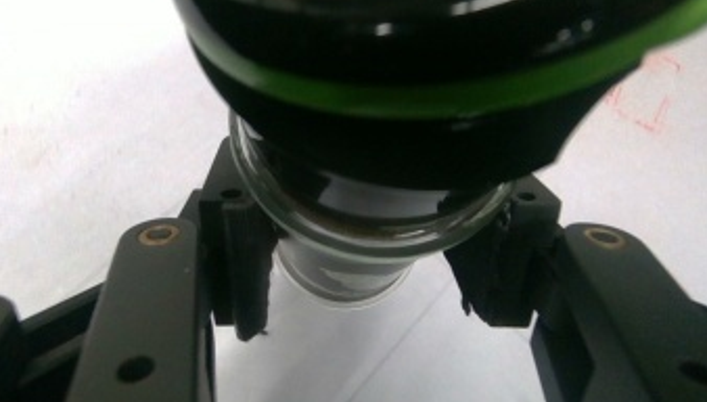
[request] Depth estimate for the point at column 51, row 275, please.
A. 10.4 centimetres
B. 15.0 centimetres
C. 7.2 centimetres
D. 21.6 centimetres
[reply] B. 15.0 centimetres
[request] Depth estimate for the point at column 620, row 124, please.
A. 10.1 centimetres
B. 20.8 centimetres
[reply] B. 20.8 centimetres
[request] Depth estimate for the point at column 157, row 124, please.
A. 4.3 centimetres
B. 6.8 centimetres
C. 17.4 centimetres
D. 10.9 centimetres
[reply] C. 17.4 centimetres
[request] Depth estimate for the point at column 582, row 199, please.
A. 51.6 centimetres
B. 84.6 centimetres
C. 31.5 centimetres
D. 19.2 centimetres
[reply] D. 19.2 centimetres
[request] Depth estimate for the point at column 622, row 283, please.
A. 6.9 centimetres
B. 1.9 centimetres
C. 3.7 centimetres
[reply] A. 6.9 centimetres
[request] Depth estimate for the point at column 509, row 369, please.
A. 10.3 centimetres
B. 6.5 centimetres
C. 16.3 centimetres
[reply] C. 16.3 centimetres
